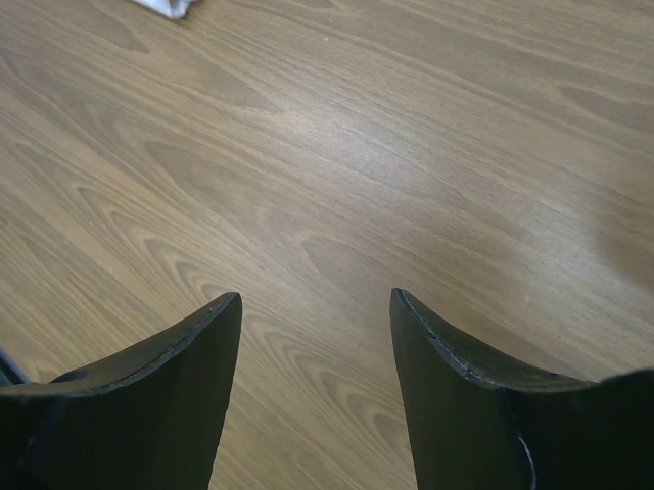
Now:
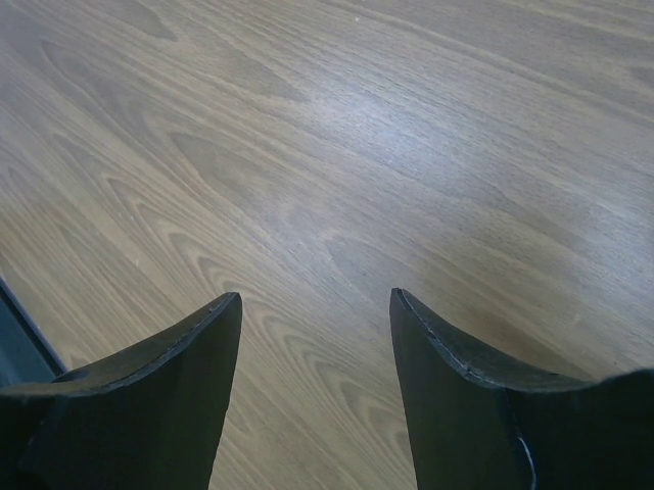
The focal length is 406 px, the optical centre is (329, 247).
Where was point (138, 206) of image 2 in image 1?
[111, 214]
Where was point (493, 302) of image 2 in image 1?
[455, 290]
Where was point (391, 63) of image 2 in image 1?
[359, 79]
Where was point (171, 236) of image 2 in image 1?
[146, 242]
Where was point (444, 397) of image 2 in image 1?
on the gripper
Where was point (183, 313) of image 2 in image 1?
[164, 317]
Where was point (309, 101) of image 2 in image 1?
[283, 112]
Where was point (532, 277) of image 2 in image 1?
[488, 265]
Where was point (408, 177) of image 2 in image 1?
[377, 180]
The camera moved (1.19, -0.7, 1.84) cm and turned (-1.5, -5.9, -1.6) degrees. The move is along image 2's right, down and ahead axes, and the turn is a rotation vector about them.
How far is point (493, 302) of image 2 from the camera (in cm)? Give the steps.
In image 1: (455, 290)
Lens distortion: small
Corrected for the turn = (455, 290) rotated by (1.5, 5.9, 1.6) degrees = (501, 285)
Parallax in y = 285 − 302 = -17 px
Pixels from centre = 285 − 247 = 38 px
Depth = (focal length × move down − pixels from centre × move ahead) / parallax = (406 × (-0.7) − 38 × 1.84) / (-17) = (-284.2 − 69.92) / (-17) = -354.12 / (-17) = 20.8 cm
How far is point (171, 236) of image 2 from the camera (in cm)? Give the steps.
In image 1: (146, 242)
Lens distortion: small
Corrected for the turn = (146, 242) rotated by (1.5, 5.9, 1.6) degrees = (194, 227)
Parallax in x = 194 − 171 = 23 px
Pixels from centre = 194 − 329 = -135 px
Depth = (focal length × move right − pixels from centre × move ahead) / parallax = (406 × 1.19 − (-135) × 1.84) / 23 = (483.14 − (-248.4)) / 23 = 731.54 / 23 = 31.8 cm
